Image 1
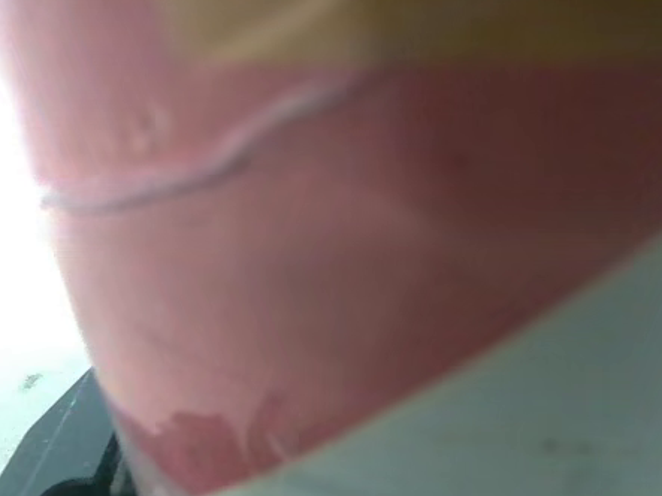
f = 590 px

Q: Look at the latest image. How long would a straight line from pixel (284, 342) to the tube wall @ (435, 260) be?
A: 0.017 m.
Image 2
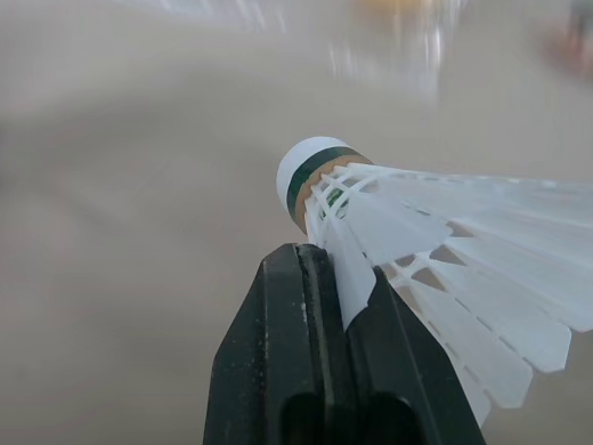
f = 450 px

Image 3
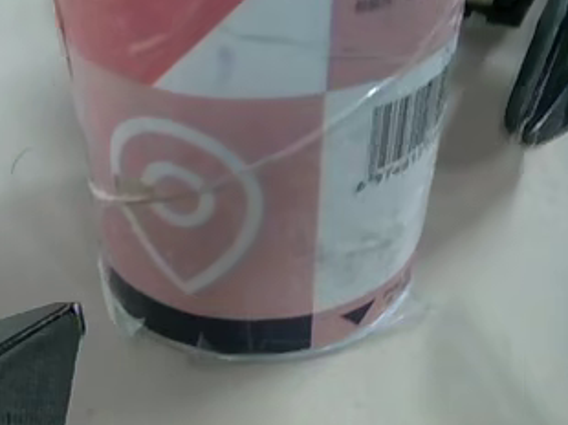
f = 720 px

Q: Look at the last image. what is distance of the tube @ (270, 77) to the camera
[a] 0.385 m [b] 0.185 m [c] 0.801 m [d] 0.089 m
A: d
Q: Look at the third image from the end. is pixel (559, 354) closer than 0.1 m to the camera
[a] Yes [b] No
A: a
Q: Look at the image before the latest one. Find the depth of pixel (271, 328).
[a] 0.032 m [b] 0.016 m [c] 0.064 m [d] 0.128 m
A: c
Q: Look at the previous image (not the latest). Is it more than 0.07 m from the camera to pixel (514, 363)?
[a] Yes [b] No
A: a
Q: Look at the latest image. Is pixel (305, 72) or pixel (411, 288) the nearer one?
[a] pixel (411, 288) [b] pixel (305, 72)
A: b
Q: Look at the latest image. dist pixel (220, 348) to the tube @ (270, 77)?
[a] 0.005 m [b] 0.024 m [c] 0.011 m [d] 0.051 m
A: d
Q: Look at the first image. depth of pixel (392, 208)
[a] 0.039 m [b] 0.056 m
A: b
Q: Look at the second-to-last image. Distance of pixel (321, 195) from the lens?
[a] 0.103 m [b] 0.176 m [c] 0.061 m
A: a
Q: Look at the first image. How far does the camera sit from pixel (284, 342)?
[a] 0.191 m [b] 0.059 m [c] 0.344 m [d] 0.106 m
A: b
